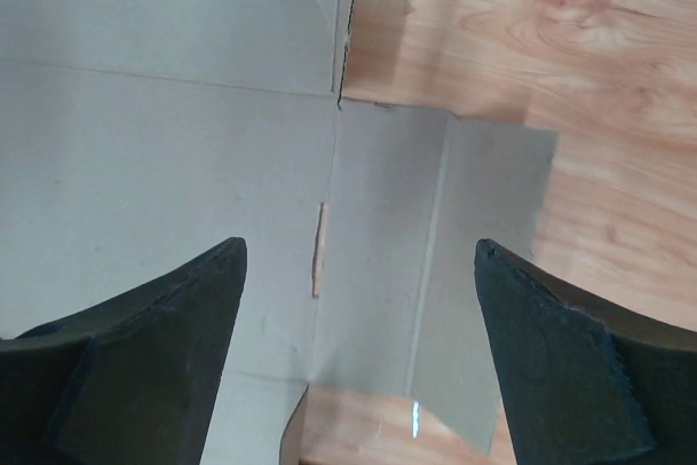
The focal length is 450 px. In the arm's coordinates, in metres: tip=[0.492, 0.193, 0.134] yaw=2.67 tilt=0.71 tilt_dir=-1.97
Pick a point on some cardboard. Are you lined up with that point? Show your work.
Cardboard: pixel (174, 123)
Going straight down, the gripper lands at: (364, 193)
Gap right in the picture ≈ -0.110 m
Gap up in the picture ≈ 0.040 m
Picture right, in the arm's axes = (cos(yaw), sin(yaw)) = (cos(2.67), sin(2.67)) = (-0.891, 0.454)
Picture up, in the arm's axes = (-sin(yaw), cos(yaw)) = (-0.454, -0.891)
Move = gap right × picture right + gap up × picture up = -0.110 × (-0.891, 0.454) + 0.040 × (-0.454, -0.891) = (0.080, -0.086) m
New position = tip + move = (0.492, 0.193) + (0.080, -0.086) = (0.572, 0.107) m
Length of the move = √(0.080² + (-0.086)²) = 0.117 m
Lined up (within 0.02 m)? 0.117 ≥ 0.02, so no
